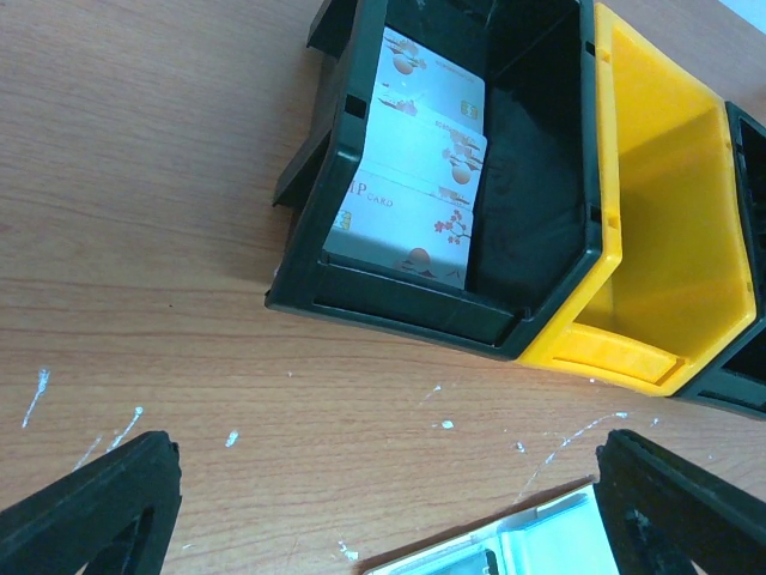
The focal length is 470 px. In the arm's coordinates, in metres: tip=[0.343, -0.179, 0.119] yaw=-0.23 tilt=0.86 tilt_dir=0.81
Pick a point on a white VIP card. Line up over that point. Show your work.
White VIP card: pixel (437, 84)
Going straight down, the gripper lands at: (249, 442)
Gap right in the image ≈ 0.085 m
Gap up in the image ≈ 0.188 m
Image right, in the arm's axes = (cos(yaw), sin(yaw)) = (cos(-0.23), sin(-0.23)) = (0.974, -0.228)
Image up, in the arm's axes = (-sin(yaw), cos(yaw)) = (0.228, 0.974)
Move = gap right × image right + gap up × image up = 0.085 × (0.974, -0.228) + 0.188 × (0.228, 0.974) = (0.126, 0.164) m
Target = tip + move = (0.343, -0.179) + (0.126, 0.164) = (0.469, -0.015) m
Distance to move = √(0.126² + 0.164²) = 0.207 m
Lined up already (within 0.02 m)? 0.207 ≥ 0.02, so no
